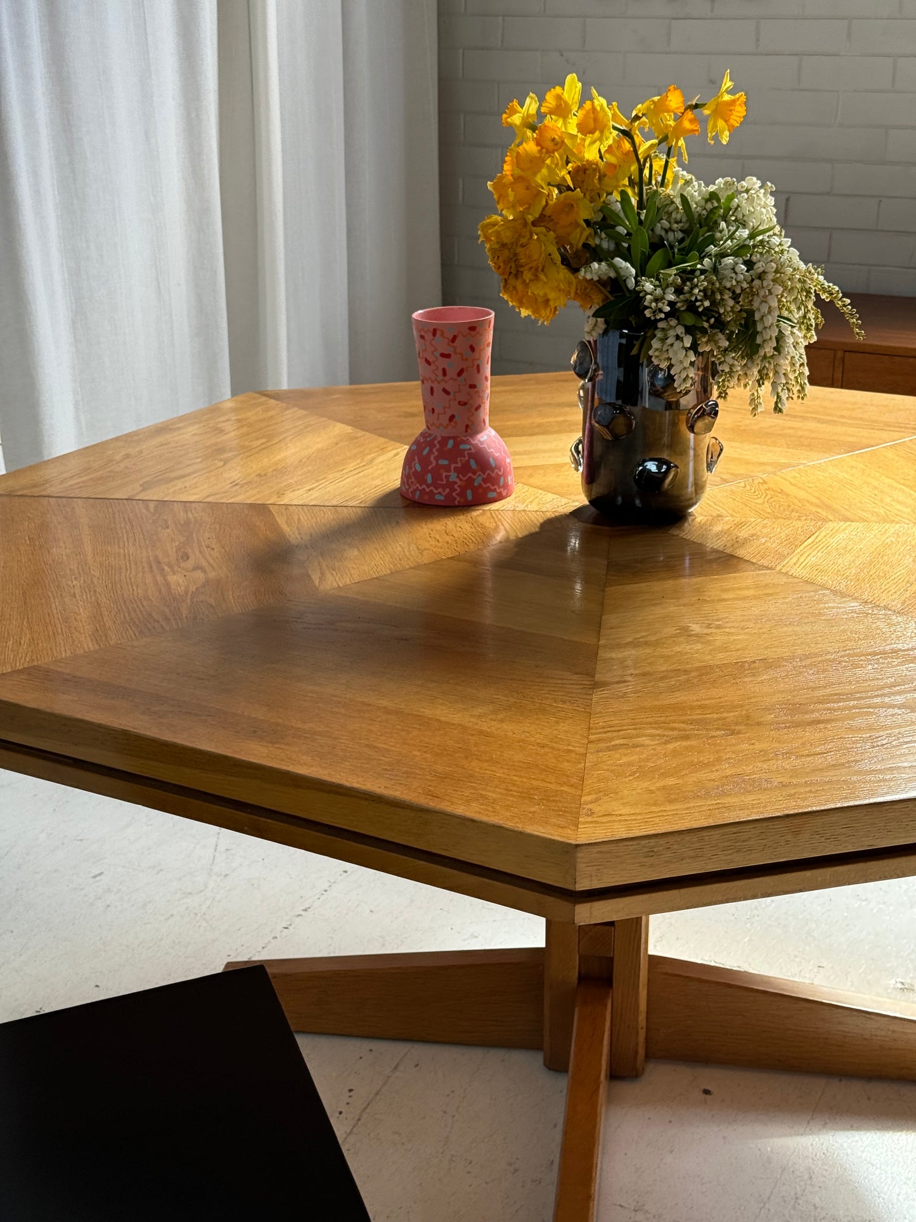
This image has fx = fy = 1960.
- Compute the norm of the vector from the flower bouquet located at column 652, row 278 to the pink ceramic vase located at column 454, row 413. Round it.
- Estimated: 1 ft.
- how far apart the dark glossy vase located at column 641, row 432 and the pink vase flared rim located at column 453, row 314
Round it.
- The distance is about 1 ft.
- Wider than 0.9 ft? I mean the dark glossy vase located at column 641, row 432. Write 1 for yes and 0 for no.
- 0
